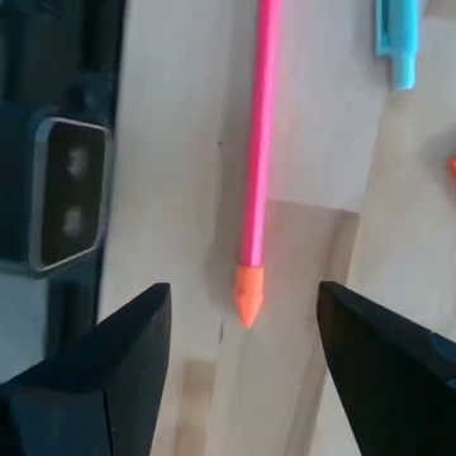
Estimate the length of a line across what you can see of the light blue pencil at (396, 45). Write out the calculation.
Physical span ~ 1.4 cm
Edge pixels: (374, 45), (417, 45)
Apparent span = 417 - 374 = 43 px
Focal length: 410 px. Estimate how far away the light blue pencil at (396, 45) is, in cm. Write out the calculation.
Distance = focal length * physical span / apparent span = 410 * 1.4 / 43 = 13.3 cm
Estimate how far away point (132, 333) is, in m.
0.074
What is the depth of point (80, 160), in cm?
12.4
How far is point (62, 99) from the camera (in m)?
0.145
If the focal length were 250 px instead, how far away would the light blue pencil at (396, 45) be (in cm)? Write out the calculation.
Distance = focal length * physical span / apparent span = 250 * 1.4 / 43 = 8.1 cm
